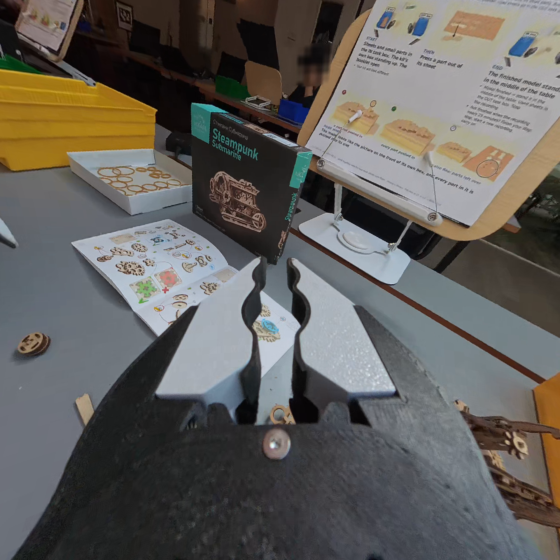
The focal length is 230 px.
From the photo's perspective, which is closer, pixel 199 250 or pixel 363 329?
pixel 363 329

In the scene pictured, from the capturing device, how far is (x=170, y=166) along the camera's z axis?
53.0cm

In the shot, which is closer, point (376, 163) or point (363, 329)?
point (363, 329)

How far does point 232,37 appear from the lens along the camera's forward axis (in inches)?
180.74

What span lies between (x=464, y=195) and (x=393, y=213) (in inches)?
41.40

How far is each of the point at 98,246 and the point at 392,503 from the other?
1.273 ft

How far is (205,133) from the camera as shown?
0.339 metres

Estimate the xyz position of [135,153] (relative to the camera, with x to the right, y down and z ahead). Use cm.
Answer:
(-31.3, -27.4, 51.0)

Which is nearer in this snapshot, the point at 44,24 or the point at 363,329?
the point at 363,329

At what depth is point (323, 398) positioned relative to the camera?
0.227ft

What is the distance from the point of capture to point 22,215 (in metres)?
0.327

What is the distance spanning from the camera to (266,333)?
284 mm

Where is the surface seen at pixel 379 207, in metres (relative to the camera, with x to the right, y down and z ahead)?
(0.547, -0.396, 1.288)

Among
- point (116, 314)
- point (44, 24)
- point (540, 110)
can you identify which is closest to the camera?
point (116, 314)

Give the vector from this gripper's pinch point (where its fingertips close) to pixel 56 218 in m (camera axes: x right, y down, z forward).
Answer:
(-0.321, -0.076, 0.186)

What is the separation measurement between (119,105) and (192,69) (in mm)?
2135

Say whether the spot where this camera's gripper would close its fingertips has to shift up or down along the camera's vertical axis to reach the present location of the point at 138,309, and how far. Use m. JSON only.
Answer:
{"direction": "down", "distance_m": 0.046}

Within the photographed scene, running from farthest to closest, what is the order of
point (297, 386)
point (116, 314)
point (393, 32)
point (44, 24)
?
point (44, 24) > point (393, 32) > point (116, 314) > point (297, 386)

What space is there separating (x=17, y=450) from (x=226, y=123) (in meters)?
0.375

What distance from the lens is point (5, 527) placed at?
0.453 ft

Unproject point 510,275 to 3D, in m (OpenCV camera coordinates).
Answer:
(2.558, -0.050, 2.603)

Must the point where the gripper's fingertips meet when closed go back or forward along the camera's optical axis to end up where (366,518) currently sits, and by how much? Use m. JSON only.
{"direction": "back", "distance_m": 0.113}

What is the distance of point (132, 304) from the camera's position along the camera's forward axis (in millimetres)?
262

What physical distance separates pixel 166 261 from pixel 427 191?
376mm

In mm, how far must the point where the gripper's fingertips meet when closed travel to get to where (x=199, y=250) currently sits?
224

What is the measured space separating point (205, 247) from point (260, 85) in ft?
7.130

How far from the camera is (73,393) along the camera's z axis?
19.4 cm
